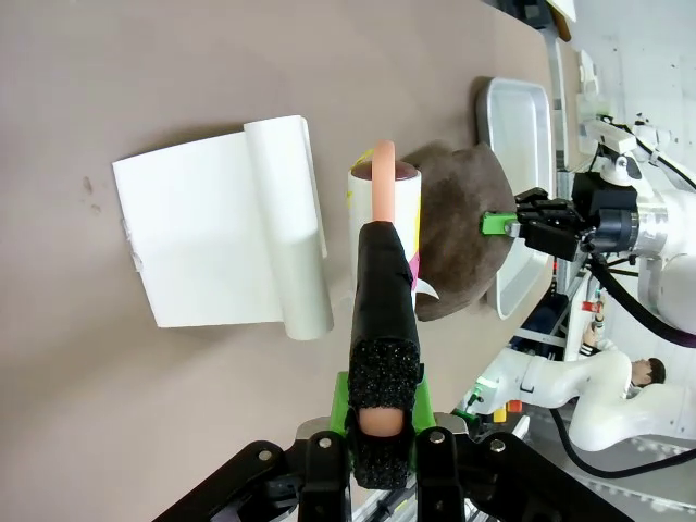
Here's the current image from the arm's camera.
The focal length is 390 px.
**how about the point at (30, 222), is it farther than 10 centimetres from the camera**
Yes

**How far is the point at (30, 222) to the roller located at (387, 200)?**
18.7 centimetres

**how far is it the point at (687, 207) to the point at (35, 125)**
60.1 centimetres

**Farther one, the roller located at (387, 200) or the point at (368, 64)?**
The point at (368, 64)

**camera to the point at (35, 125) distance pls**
15.1 centimetres

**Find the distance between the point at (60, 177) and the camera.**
16.8 centimetres

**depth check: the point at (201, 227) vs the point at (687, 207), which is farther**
The point at (687, 207)

